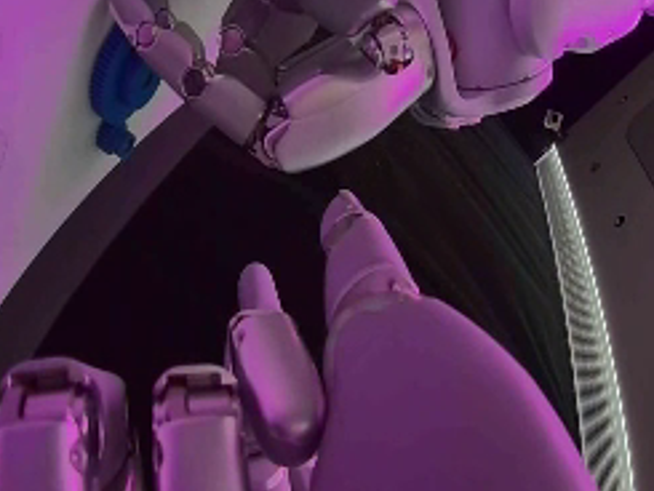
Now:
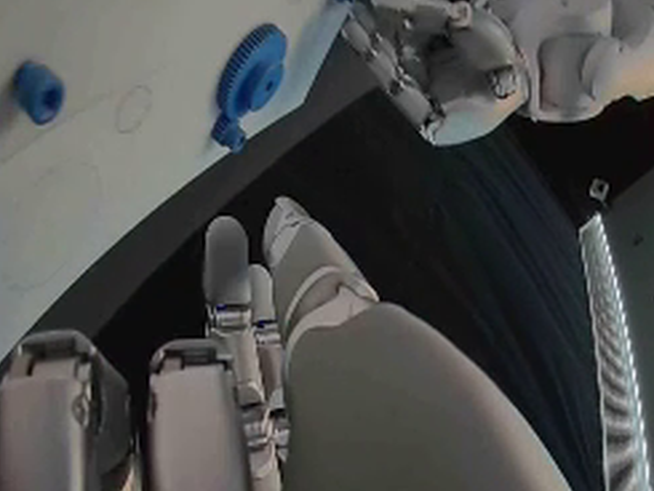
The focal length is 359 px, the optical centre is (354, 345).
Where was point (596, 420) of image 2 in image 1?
[565, 354]
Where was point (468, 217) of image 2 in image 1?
[419, 165]
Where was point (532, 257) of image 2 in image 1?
[489, 197]
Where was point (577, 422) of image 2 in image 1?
[546, 356]
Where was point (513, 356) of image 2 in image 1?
[476, 300]
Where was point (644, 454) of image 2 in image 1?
[615, 383]
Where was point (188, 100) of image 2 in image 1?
[54, 121]
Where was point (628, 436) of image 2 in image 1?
[598, 364]
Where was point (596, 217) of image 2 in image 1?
[552, 148]
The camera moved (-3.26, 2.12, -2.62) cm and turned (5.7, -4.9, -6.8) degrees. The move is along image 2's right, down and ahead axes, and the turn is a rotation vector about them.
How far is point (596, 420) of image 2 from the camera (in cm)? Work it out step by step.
Same point in image 1: (565, 354)
Lens distortion: too large to triangulate
Depth ≈ 174.8 cm
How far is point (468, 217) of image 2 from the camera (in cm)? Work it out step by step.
Same point in image 1: (419, 165)
Lens distortion: too large to triangulate
Depth ≈ 137.1 cm
